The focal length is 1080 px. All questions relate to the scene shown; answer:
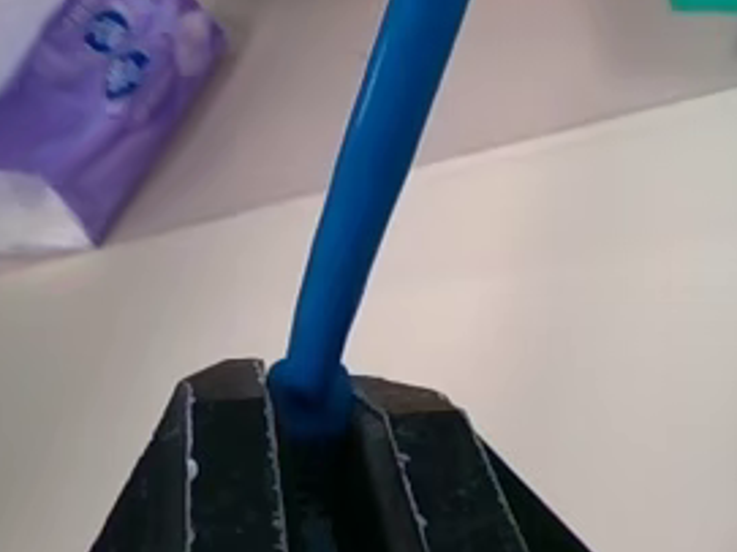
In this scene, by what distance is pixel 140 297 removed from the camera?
1.210 feet

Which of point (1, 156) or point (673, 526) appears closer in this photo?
point (673, 526)

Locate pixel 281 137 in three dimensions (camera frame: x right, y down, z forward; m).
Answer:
(-0.033, -0.051, 0.402)

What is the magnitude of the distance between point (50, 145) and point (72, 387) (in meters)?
0.106

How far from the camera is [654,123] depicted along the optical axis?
308 mm

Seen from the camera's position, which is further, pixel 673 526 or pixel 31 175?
pixel 31 175

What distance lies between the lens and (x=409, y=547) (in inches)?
2.92

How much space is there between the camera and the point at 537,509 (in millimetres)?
80

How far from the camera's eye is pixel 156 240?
0.392 metres

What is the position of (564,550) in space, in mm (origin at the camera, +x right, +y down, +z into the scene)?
(14, 19, 77)

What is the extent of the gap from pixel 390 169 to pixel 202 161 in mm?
342

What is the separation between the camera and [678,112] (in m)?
0.306

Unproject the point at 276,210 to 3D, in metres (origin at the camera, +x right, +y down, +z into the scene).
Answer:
(-0.032, -0.022, 0.368)

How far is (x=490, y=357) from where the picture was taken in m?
0.269

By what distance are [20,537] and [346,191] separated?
25.8 centimetres

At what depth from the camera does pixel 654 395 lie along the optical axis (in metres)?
0.240

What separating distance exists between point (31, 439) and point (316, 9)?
0.736 feet

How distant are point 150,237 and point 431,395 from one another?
31.3 cm

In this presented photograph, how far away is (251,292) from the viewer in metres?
0.339

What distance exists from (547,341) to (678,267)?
34 millimetres
